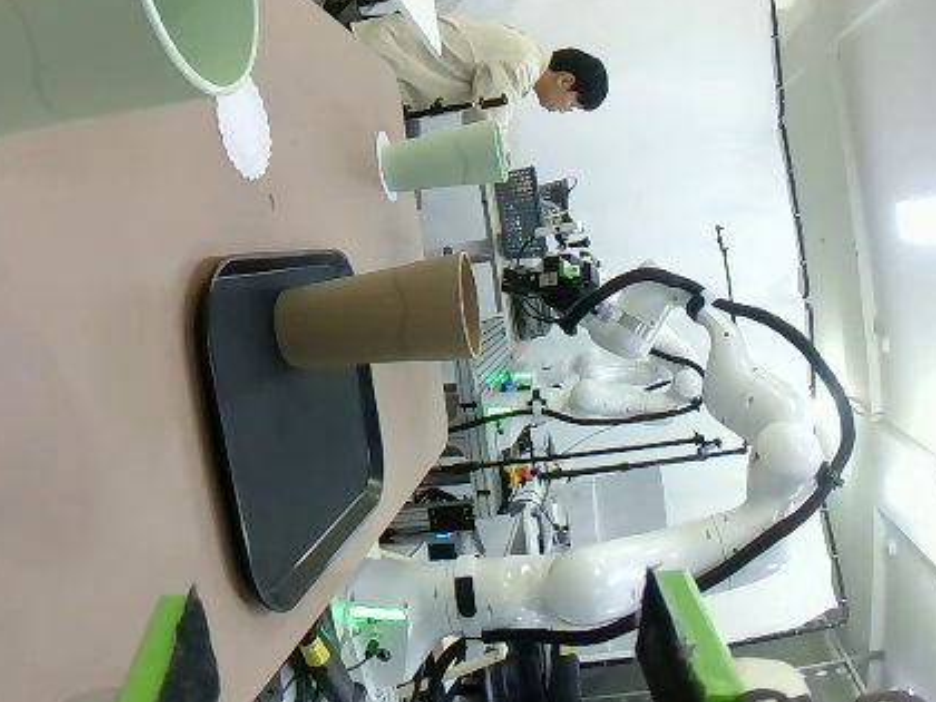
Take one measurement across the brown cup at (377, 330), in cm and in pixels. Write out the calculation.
Actual size ~ 6.9 cm
Edge pixels: (371, 273), (381, 361)
Size in pixels = sqrt((381 - 371)**2 + (361 - 273)**2) = 89 px
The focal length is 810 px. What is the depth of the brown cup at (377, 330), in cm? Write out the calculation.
Depth = focal length * actual size / size in pixels = 810 * 6.9 / 89 = 62.8 cm
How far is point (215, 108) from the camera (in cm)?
58.9
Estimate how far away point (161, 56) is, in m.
0.209
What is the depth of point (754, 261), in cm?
364.3
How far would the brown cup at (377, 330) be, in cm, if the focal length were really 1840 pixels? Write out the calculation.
Depth = focal length * actual size / size in pixels = 1840 * 6.9 / 89 = 142.7 cm
